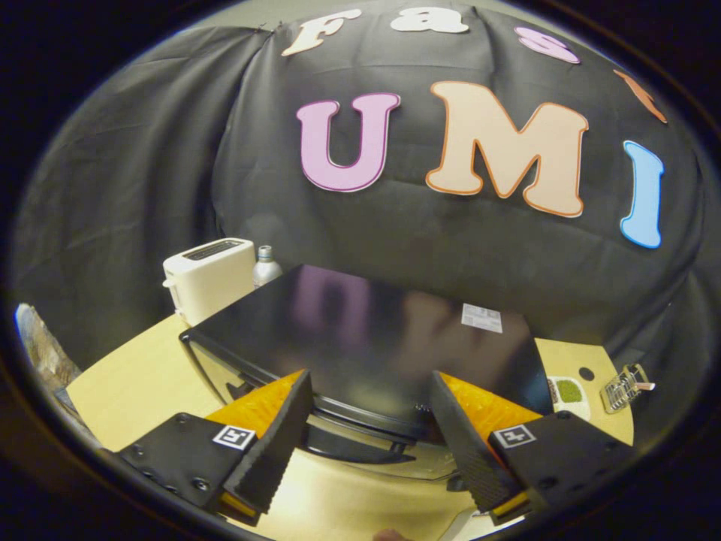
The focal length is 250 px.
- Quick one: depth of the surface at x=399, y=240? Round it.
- Depth: 58 cm.
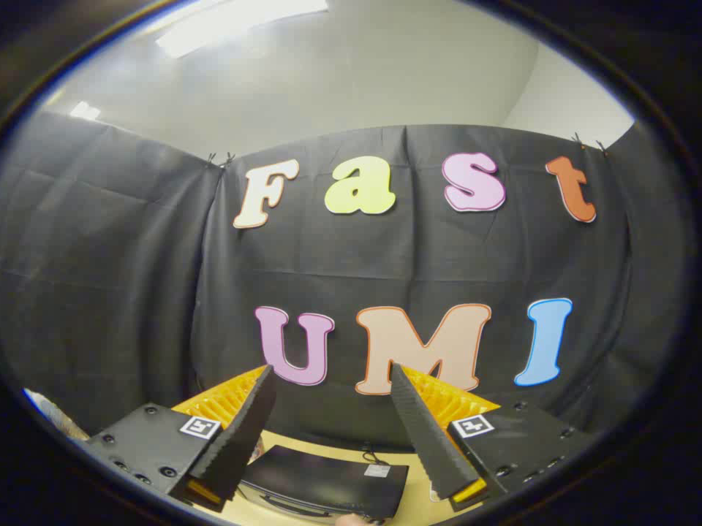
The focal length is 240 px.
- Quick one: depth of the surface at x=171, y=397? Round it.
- Depth: 57 cm.
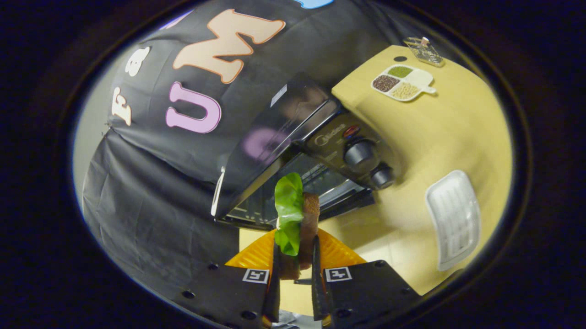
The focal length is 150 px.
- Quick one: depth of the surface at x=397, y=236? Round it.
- Depth: 17 cm.
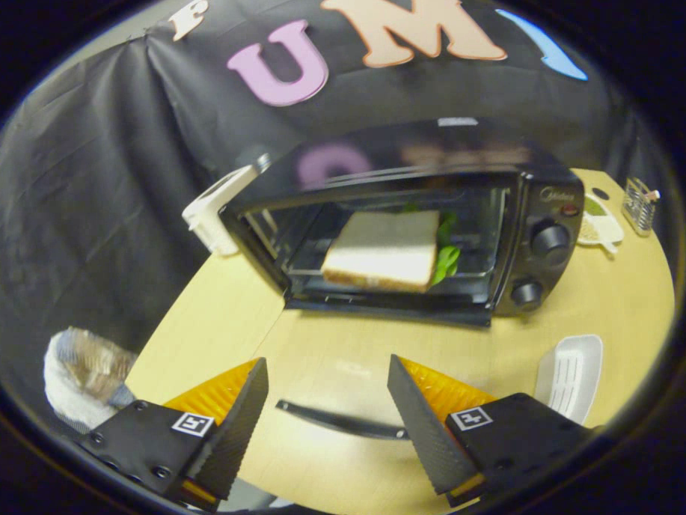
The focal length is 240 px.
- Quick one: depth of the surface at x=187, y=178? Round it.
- Depth: 67 cm.
